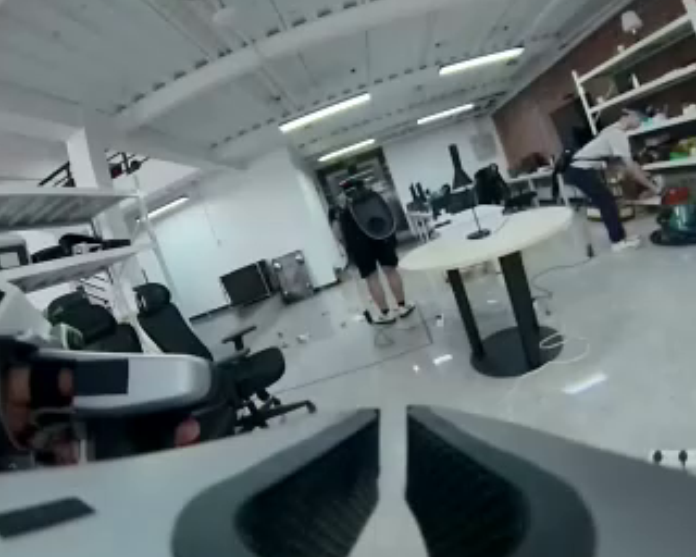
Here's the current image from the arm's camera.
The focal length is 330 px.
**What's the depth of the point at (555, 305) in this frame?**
about 204 cm

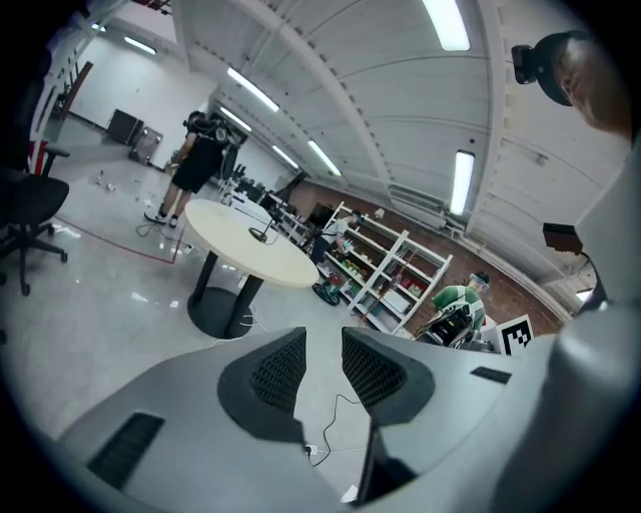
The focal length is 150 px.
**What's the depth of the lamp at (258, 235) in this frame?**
about 92 cm

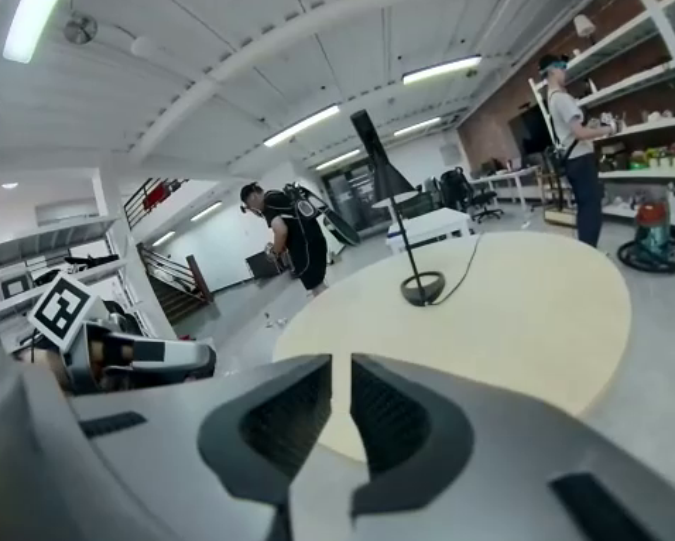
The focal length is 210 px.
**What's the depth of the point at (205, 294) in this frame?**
about 469 cm

